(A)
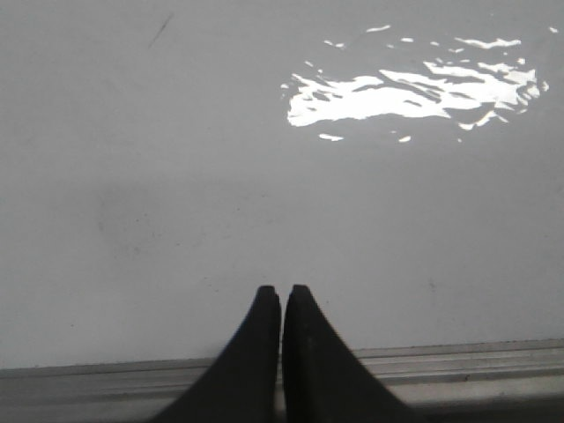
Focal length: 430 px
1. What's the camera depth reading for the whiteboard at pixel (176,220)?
Depth: 17.3 centimetres.
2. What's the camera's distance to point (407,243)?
Approximately 17.5 centimetres.
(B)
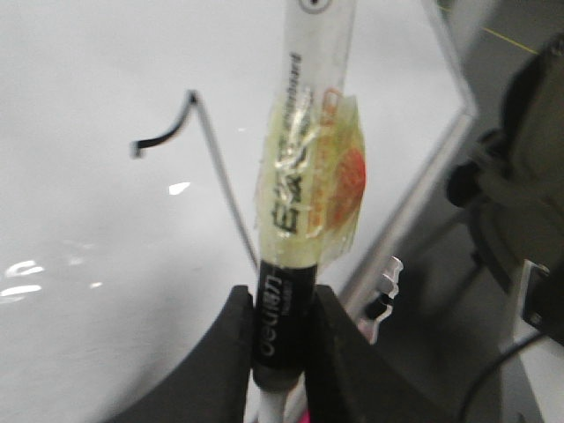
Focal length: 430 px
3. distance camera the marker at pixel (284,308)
I'd say 9.9 centimetres.
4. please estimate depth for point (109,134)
Its depth is about 16.0 centimetres.
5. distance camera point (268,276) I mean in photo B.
9.9 centimetres.
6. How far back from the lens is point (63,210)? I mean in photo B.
14.5 centimetres from the camera.
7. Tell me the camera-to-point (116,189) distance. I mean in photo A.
Estimated at 17.4 centimetres.
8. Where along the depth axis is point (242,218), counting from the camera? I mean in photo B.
I'd estimate 20.1 centimetres.
